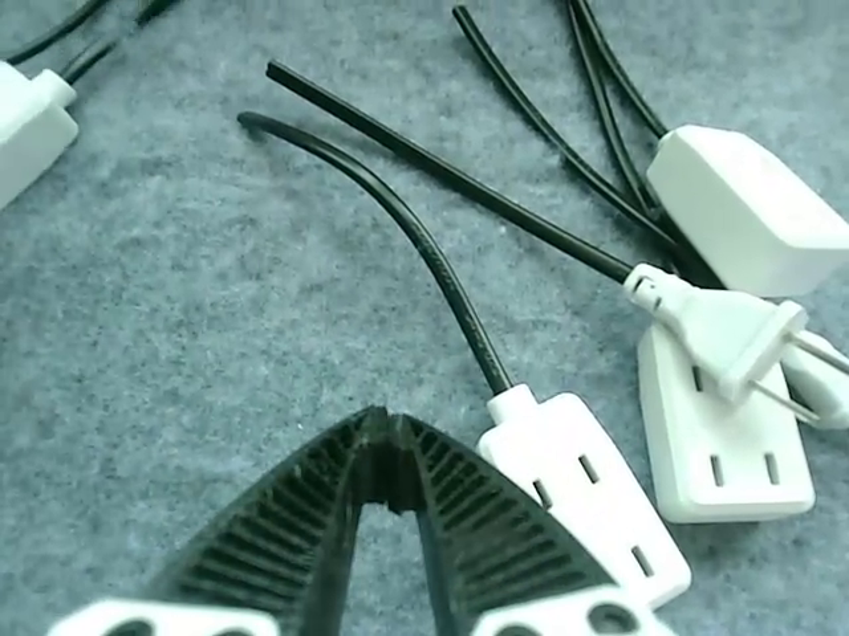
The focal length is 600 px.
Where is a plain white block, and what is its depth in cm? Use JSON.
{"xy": [762, 204], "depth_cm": 14.5}
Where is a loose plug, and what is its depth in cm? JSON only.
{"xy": [723, 331], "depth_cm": 13.6}
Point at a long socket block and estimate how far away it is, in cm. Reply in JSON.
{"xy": [584, 498], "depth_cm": 13.5}
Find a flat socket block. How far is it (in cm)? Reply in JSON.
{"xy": [723, 456], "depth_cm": 13.9}
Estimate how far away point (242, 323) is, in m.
0.172
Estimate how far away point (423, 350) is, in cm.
16.8
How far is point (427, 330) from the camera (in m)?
0.170
